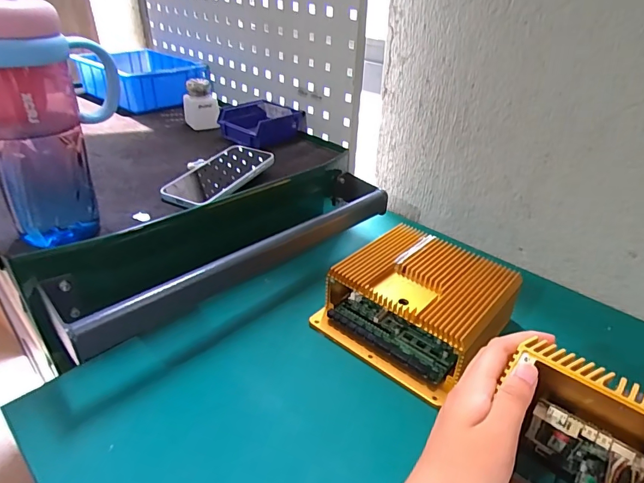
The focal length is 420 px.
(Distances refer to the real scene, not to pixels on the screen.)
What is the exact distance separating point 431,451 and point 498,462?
0.129ft

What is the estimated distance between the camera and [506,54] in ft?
1.744

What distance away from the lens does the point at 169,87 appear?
2.756ft

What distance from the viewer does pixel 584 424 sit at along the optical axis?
27.4cm

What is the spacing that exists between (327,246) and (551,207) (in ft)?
1.091

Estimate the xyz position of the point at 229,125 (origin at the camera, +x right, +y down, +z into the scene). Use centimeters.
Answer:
(-15.1, -19.2, 70.4)

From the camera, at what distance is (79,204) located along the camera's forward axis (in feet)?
1.418

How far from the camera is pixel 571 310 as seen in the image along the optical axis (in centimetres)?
54.3

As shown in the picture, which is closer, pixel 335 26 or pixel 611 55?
pixel 611 55

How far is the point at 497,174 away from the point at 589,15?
0.718ft

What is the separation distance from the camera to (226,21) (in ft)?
2.537

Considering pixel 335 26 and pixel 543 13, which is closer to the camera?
pixel 543 13

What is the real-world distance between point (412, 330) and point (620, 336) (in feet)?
0.872

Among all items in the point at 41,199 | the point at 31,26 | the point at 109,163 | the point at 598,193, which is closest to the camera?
the point at 31,26

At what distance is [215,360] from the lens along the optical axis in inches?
18.60

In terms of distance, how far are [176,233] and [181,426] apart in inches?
9.86

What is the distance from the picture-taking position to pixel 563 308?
1.788 feet

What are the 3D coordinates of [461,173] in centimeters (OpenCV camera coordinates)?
(21.8, -10.7, 64.5)

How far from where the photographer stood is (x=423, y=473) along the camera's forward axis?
24.3cm

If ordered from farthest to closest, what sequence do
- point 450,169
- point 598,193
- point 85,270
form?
point 450,169 → point 598,193 → point 85,270

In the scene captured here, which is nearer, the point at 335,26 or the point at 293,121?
the point at 335,26

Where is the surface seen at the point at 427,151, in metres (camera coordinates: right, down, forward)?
(0.172, -0.145, 0.672)

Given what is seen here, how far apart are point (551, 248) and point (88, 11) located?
137.4 cm
